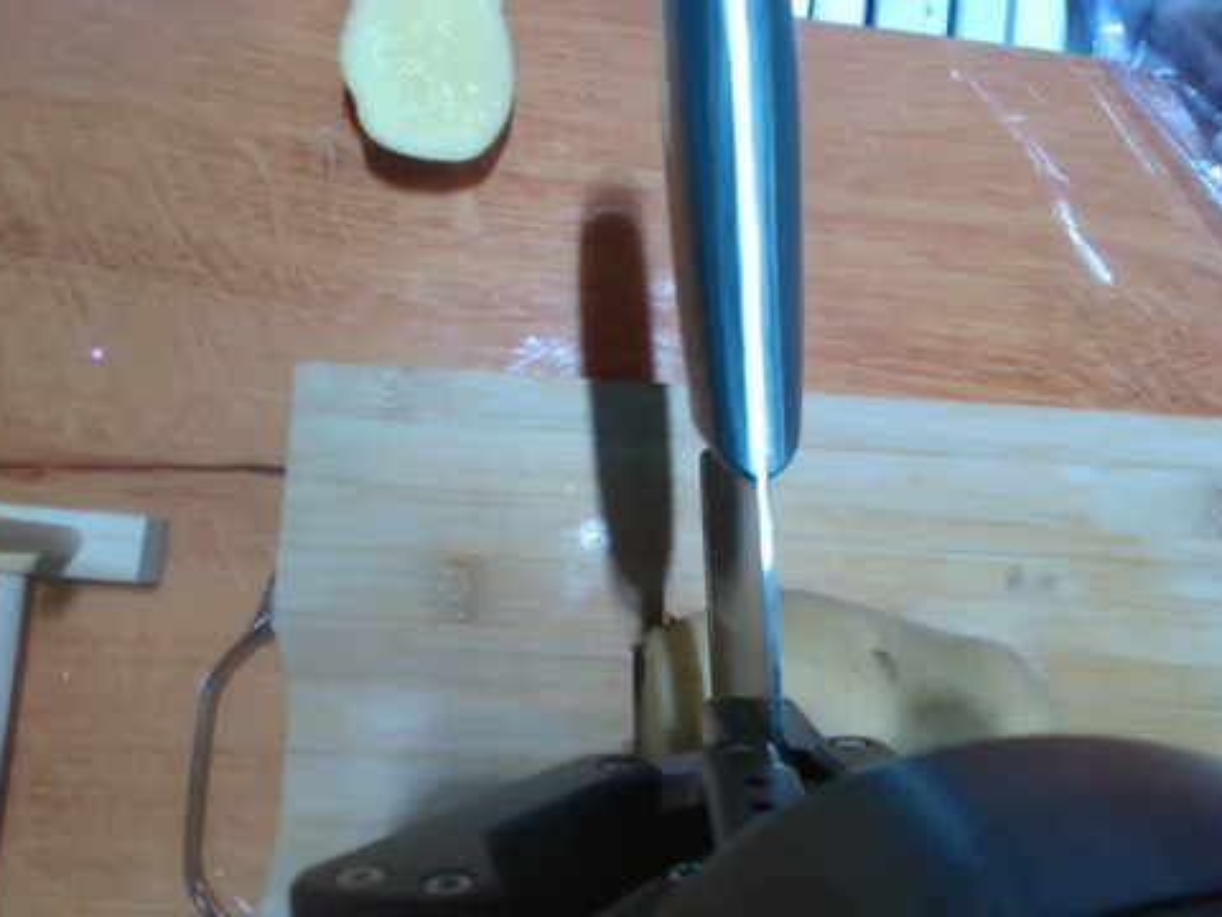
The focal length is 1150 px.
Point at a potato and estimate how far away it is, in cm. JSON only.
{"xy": [428, 72], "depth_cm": 34.6}
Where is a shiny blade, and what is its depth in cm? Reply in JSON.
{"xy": [739, 561], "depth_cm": 18.7}
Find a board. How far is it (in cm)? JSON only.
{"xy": [1126, 543], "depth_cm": 33.7}
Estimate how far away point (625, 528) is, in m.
0.334
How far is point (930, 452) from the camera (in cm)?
33.9
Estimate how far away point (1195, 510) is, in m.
0.339
